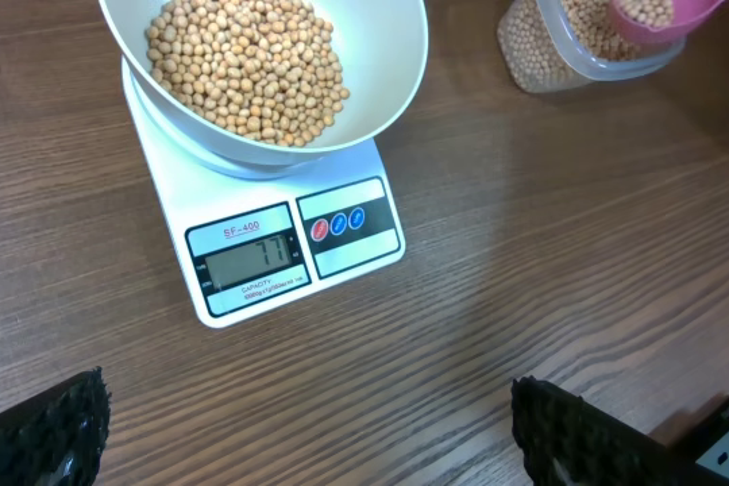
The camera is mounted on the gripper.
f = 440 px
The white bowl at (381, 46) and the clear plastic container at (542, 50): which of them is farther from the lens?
The clear plastic container
